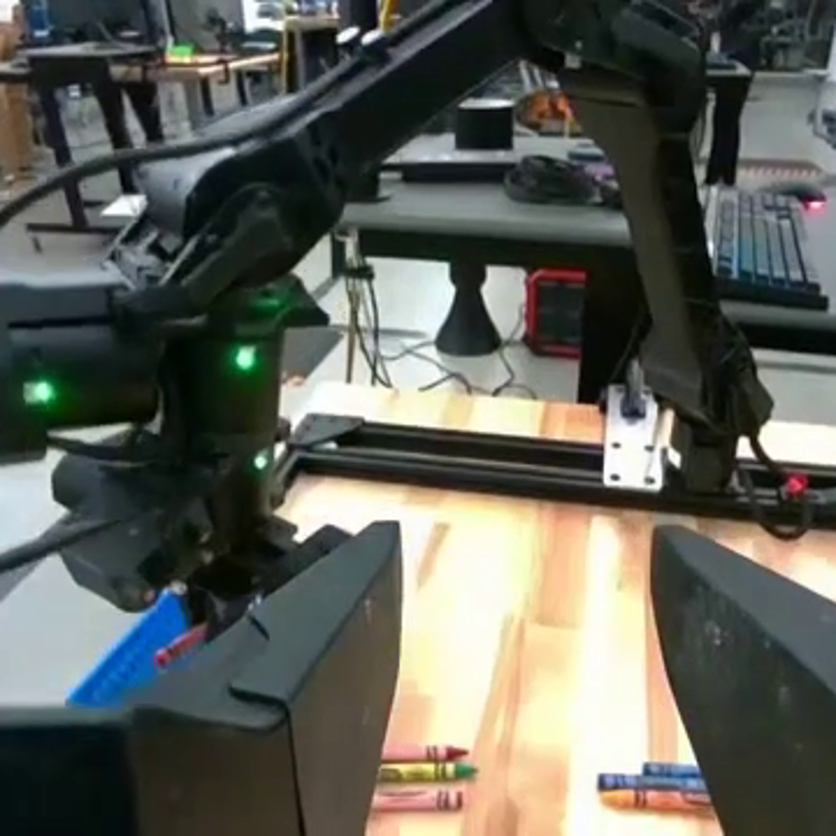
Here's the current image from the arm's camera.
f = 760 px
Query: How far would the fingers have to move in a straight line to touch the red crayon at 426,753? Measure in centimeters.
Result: 37.7 cm
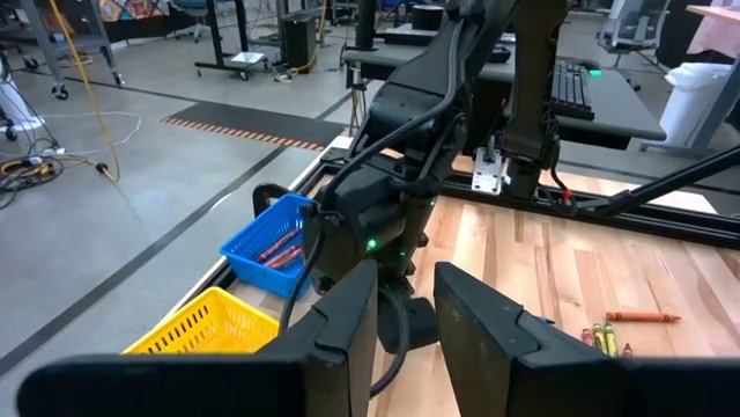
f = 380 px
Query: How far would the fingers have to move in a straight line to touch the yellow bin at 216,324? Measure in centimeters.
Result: 37.0 cm
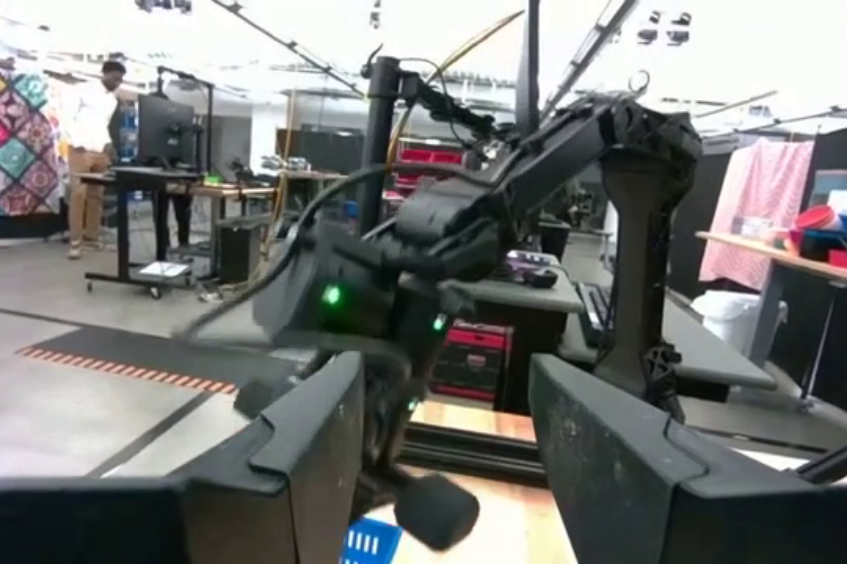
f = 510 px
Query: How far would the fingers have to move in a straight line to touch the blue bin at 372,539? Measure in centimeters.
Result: 35.3 cm
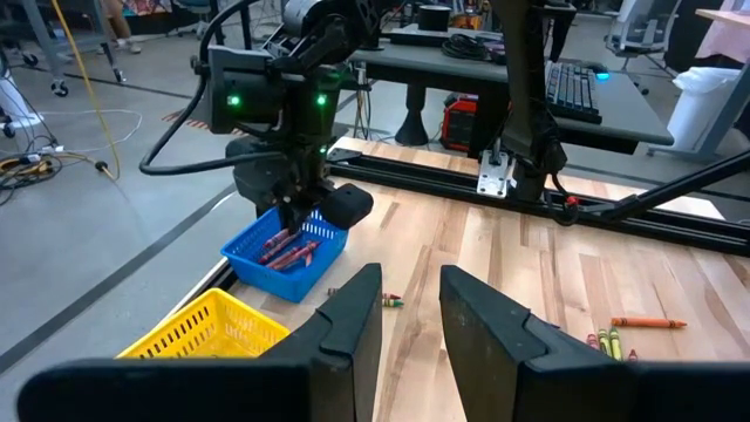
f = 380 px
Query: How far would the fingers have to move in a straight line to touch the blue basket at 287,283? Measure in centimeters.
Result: 35.1 cm
